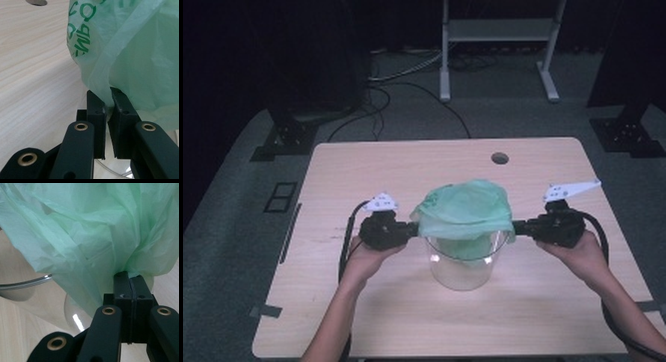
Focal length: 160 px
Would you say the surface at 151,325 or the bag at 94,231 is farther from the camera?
the bag at 94,231
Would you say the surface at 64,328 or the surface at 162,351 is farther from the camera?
the surface at 64,328
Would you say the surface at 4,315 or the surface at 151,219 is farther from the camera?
the surface at 4,315
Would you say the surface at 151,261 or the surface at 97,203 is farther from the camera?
the surface at 151,261
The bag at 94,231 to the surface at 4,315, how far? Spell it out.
twenty-eight centimetres
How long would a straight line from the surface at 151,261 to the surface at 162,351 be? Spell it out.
seven centimetres
